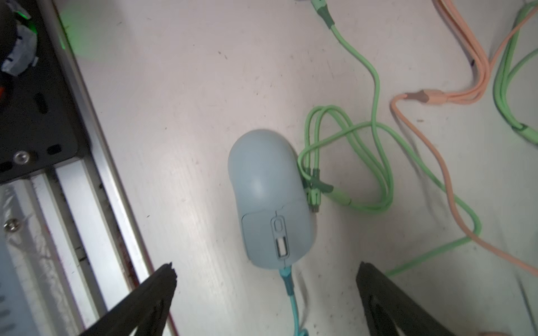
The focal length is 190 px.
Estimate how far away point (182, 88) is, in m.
0.168
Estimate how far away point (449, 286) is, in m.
0.192
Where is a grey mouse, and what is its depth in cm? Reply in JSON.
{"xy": [273, 211], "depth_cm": 14.3}
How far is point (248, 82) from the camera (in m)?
0.174
